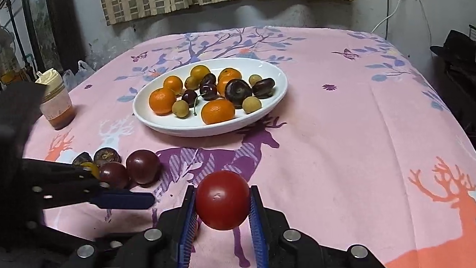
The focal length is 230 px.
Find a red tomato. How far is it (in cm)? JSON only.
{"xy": [222, 197], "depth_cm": 10.4}
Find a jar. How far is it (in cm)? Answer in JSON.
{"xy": [57, 108], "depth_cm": 38.7}
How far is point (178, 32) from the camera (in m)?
1.213
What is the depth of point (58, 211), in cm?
23.2
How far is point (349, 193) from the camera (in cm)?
19.4
